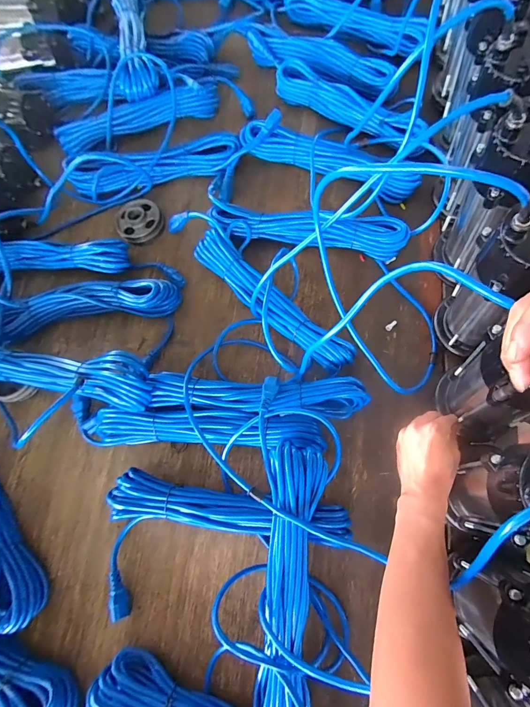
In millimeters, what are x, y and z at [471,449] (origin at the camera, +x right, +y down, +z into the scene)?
(302, 142, 457)

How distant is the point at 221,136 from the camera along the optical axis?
2.506 ft

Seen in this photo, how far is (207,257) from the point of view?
2.149 ft

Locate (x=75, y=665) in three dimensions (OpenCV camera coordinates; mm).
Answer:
(-261, 441, 474)

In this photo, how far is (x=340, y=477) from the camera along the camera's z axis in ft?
1.63

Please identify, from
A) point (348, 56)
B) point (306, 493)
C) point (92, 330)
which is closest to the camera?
point (306, 493)

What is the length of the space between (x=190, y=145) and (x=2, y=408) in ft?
1.98

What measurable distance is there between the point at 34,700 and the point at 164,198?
0.84m

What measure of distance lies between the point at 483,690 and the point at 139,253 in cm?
85.6

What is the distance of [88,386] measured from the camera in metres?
0.54

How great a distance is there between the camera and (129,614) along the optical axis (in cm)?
47.8

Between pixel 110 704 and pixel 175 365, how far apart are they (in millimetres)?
466

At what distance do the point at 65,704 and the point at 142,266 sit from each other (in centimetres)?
68.1

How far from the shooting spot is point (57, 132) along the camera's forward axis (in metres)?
0.86

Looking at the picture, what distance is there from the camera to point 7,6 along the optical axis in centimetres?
99.8

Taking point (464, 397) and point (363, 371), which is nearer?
point (464, 397)

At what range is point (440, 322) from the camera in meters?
0.54

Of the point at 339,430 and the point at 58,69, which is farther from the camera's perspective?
the point at 58,69

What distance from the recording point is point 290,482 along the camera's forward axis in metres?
0.43

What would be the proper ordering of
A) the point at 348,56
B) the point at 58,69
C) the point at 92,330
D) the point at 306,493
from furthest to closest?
the point at 58,69
the point at 348,56
the point at 92,330
the point at 306,493

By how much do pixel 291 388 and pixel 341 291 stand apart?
211mm

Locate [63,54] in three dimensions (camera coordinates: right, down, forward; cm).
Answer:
(-43.3, -65.0, 93.2)

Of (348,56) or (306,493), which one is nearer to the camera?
(306,493)
